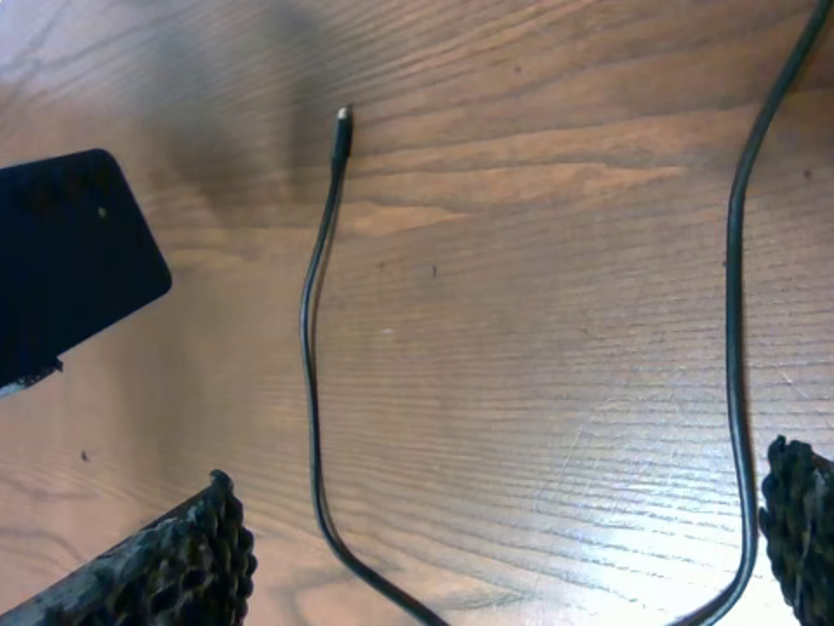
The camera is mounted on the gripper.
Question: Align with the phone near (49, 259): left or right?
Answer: Left, judging by the image.

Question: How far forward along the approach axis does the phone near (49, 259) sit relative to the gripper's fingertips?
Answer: Looks like 14.7 cm.

